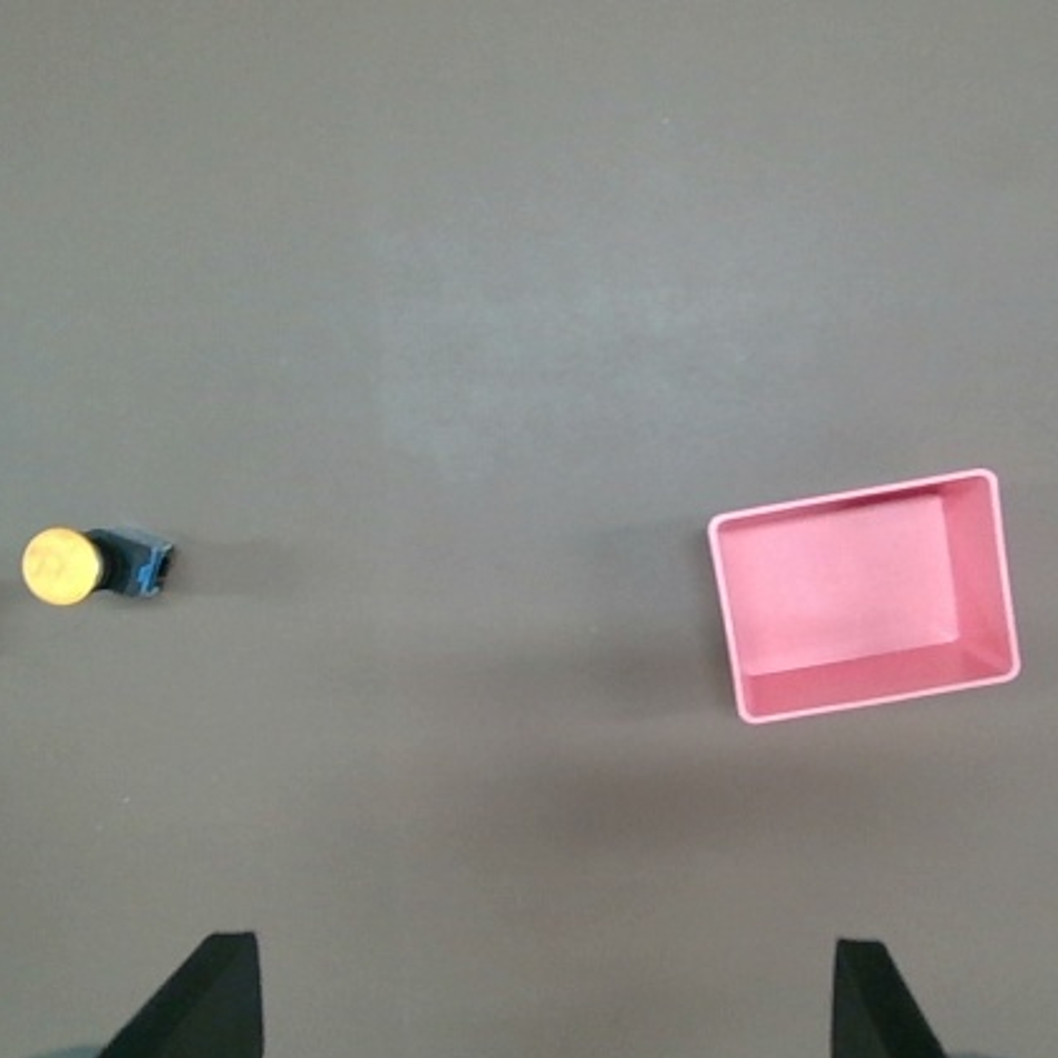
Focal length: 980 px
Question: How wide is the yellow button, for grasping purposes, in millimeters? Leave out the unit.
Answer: 39

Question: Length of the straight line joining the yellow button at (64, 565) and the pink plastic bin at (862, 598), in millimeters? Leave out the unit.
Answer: 425

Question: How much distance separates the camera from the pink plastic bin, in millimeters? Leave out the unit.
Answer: 555

